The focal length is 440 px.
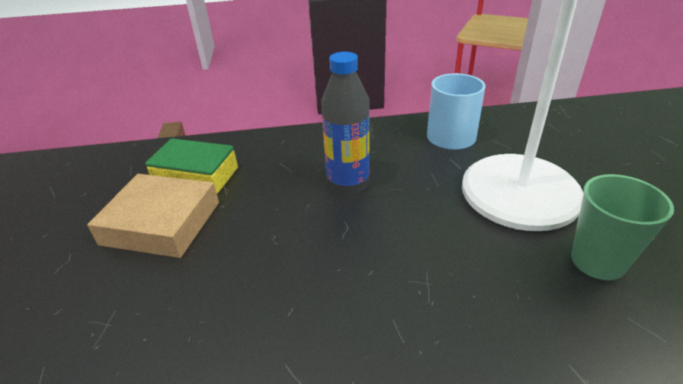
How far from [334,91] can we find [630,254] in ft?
1.081

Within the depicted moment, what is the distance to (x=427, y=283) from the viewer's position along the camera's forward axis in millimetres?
440

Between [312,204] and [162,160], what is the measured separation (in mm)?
204

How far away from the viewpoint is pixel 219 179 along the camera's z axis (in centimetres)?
56.4

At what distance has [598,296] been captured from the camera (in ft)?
1.376

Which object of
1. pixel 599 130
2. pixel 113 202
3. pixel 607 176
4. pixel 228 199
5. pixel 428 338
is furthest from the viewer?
pixel 599 130

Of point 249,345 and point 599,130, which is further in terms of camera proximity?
point 599,130

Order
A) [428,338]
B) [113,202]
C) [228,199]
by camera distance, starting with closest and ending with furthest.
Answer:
[428,338] < [113,202] < [228,199]

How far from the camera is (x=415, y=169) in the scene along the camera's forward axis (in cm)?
59.2

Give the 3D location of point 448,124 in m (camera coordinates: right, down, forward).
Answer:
(0.147, -0.093, 0.606)

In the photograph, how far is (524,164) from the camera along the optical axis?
0.508m

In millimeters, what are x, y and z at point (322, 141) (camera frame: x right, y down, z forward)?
(-29, -76, 658)

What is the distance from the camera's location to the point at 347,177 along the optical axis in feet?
1.766

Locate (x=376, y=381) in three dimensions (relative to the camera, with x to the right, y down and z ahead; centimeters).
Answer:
(2.9, 15.5, 36.2)

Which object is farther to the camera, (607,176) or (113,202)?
(113,202)

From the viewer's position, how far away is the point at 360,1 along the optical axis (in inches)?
87.08

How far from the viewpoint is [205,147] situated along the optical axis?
58.9 centimetres

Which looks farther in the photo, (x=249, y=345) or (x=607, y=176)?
(x=607, y=176)

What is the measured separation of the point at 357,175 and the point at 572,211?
0.246 m

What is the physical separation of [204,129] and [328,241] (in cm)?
218.0

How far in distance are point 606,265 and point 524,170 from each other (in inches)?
5.45

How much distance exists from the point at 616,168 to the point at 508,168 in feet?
0.493

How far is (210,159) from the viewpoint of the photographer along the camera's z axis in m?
0.566
